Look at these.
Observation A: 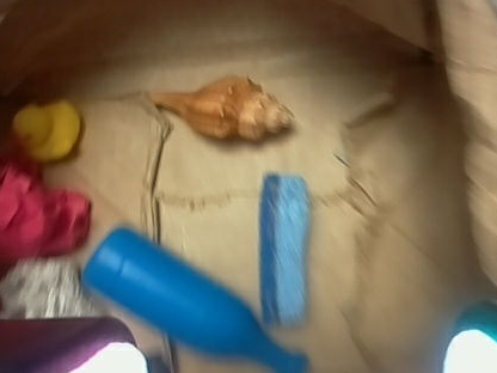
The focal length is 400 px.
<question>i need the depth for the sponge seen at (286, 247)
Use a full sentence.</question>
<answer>The camera depth at the sponge seen at (286, 247) is 17.8 cm.</answer>
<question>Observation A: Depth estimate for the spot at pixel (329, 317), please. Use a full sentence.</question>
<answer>Relative to the camera, the spot at pixel (329, 317) sits at a depth of 18.4 cm.</answer>
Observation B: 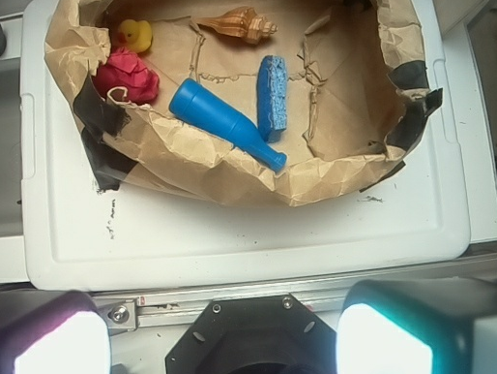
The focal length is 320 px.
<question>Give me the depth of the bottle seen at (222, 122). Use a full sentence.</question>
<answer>In camera coordinates, the bottle seen at (222, 122) has a depth of 27.0 cm.</answer>
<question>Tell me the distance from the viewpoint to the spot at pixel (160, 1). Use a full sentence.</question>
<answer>The spot at pixel (160, 1) lies at roughly 28.9 cm from the camera.</answer>
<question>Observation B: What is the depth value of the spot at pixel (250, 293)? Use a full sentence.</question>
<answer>The depth of the spot at pixel (250, 293) is 28.5 cm.</answer>
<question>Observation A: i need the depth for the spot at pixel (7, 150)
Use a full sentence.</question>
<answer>In camera coordinates, the spot at pixel (7, 150) has a depth of 20.6 cm.</answer>
